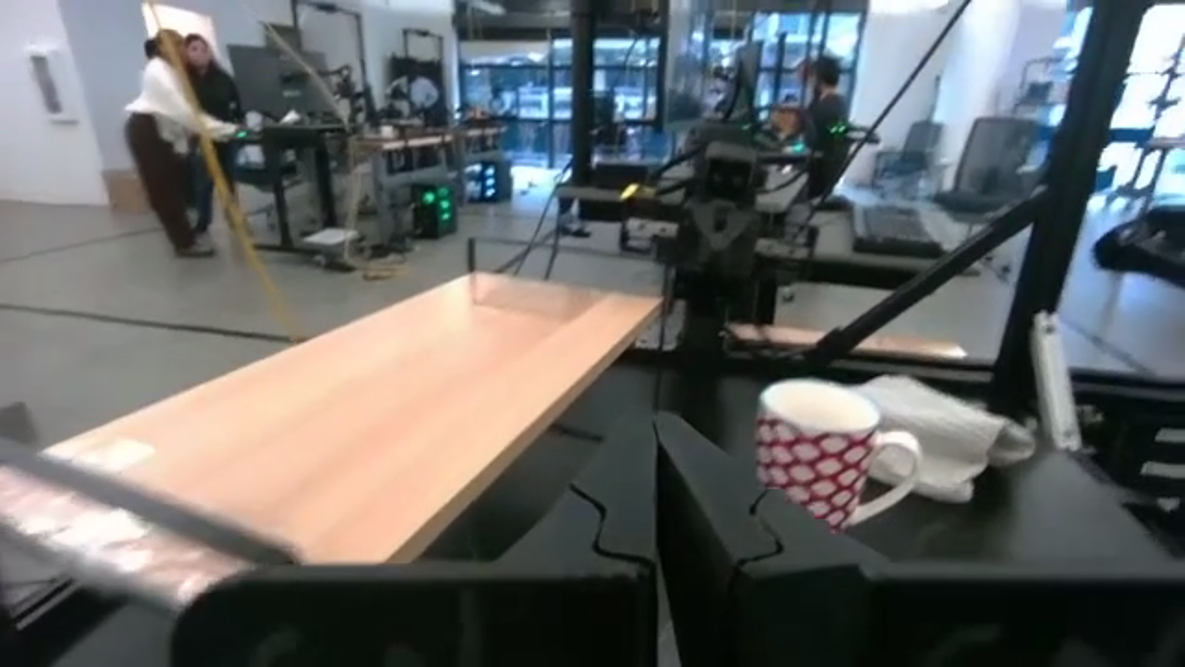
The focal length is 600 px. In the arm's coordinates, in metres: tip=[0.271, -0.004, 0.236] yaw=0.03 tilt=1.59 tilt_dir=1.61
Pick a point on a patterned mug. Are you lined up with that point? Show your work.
Patterned mug: pixel (821, 443)
Where the gripper would land if it went straight down: below the image
Error right in the image ≈ 0.144 m
Error up in the image ≈ 0.264 m
Image right, in the arm's axes = (cos(yaw), sin(yaw)) = (cos(0.03), sin(0.03)) = (1.000, 0.030)
Image up, in the arm's axes = (-sin(yaw), cos(yaw)) = (-0.030, 1.000)
Move = error right × image right + error up × image up = 0.144 × (1.000, 0.030) + 0.264 × (-0.030, 1.000) = (0.136, 0.268) m
New position = tip + move = (0.271, -0.004) + (0.136, 0.268) = (0.407, 0.264) m
Distance to move = √(0.136² + 0.268²) = 0.301 m
Lined up (within 0.02 m)? 0.301 ≥ 0.02, so no
